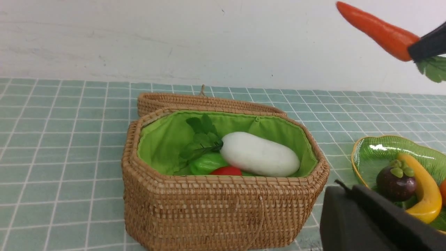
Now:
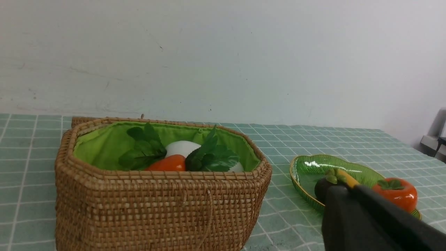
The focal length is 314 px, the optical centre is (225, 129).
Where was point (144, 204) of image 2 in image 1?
[200, 206]
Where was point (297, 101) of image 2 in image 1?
[370, 67]
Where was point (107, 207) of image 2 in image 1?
[167, 208]
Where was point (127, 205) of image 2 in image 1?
[184, 206]
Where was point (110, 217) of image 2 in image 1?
[169, 215]
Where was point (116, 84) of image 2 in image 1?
[179, 52]
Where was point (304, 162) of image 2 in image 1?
[369, 146]
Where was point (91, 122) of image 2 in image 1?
[153, 113]
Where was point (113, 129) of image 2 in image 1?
[173, 118]
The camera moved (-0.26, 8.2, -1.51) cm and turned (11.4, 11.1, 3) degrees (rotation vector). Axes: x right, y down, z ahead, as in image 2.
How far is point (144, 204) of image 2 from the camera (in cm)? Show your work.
Same point in image 1: (200, 206)
Lens distortion: small
With the camera's turn undone = (200, 206) rotated by (-11.4, -11.1, -3) degrees = (139, 284)
Parallax in y = 284 - 204 = 80 px
Pixels from centre = 284 - 129 = 155 px
Depth = (focal length * move down - pixels from centre * move ahead) / parallax = (314 * 8.2 - 155 * (-1.51)) / 80 = (2574.8 - (-234.05)) / 80 = 2808.85 / 80 = 35.1 cm
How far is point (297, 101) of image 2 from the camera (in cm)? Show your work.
Same point in image 1: (370, 67)
Lens distortion: small
With the camera's turn undone = (370, 67) rotated by (-11.4, -11.1, -3) degrees = (298, 127)
Parallax in y = 127 - 101 = 26 px
Pixels from centre = 127 - 129 = -2 px
Depth = (focal length * move down - pixels from centre * move ahead) / parallax = (314 * 8.2 - (-2) * (-1.51)) / 26 = (2574.8 - 3.02) / 26 = 2571.78 / 26 = 98.9 cm
